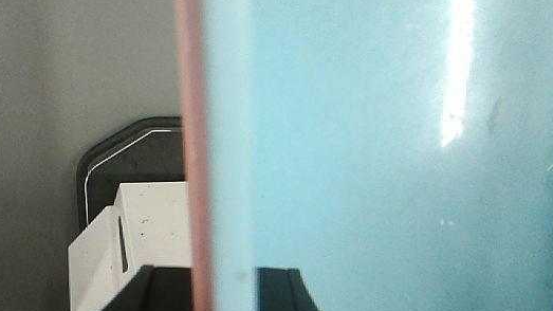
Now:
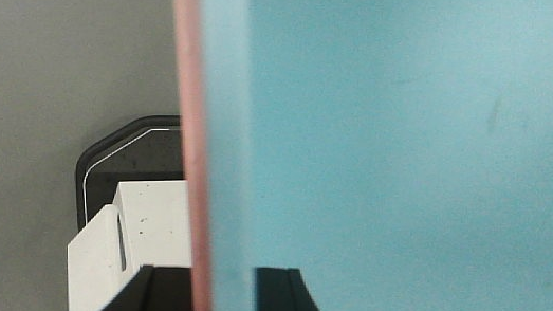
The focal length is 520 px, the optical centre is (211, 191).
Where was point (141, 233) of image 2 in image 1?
[142, 234]
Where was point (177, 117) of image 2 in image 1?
[178, 119]
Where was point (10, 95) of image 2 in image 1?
[11, 96]
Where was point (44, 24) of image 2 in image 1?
[46, 27]
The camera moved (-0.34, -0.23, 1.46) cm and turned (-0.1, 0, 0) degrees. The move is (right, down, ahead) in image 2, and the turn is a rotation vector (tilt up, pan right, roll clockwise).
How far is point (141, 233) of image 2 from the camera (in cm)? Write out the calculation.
In image 1: (142, 234)
Lens distortion: small
Corrected for the turn = (142, 234) rotated by (0.1, 0, 0) degrees = (142, 233)
Disparity in x = 142 - 141 = 1 px, too small to triangulate
Depth ≈ 83.3 cm
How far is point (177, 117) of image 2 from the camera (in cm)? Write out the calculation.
In image 1: (178, 119)
Lens distortion: small
Corrected for the turn = (178, 119) rotated by (0.1, 0, 0) degrees = (178, 118)
Disparity in x = 178 - 177 = 1 px, too small to triangulate
Depth ≈ 111.7 cm
